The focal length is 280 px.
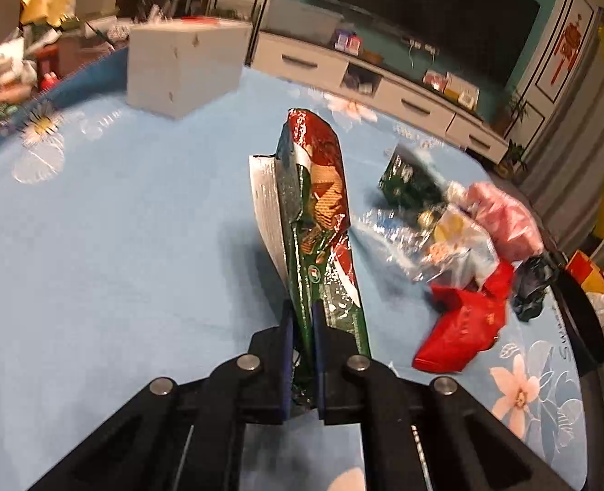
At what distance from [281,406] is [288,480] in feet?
0.325

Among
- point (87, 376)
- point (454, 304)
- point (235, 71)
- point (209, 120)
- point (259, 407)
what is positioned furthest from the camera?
point (235, 71)

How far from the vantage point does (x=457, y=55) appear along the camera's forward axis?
58.85 inches

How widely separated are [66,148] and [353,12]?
6.699 ft

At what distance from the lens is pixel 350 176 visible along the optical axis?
32.9 cm

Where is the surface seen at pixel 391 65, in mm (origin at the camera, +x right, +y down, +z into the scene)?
(668, -1326, 1695)

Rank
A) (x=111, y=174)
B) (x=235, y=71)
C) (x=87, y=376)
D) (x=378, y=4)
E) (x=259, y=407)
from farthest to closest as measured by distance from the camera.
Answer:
(x=378, y=4) > (x=235, y=71) > (x=111, y=174) > (x=87, y=376) > (x=259, y=407)

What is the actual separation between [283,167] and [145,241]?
12.8 cm

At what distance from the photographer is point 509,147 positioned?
191.4 centimetres

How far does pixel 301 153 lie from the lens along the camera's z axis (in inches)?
4.87

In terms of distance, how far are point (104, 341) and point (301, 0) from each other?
2174mm

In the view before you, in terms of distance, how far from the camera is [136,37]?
0.239 meters

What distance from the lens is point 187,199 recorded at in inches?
9.04

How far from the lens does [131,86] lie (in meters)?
0.291

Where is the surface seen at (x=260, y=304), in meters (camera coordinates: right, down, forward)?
(-0.028, 0.040, 0.187)

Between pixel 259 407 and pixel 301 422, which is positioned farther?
pixel 301 422

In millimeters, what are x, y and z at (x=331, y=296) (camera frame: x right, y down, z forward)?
(12, 21, 118)

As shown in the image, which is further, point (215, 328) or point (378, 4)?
point (378, 4)

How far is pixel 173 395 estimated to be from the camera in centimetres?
6.2

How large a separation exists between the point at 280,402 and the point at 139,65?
1.307 feet

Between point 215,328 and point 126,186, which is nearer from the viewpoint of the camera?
point 215,328

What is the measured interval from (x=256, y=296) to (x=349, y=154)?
0.258 m

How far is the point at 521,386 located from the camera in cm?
19.2
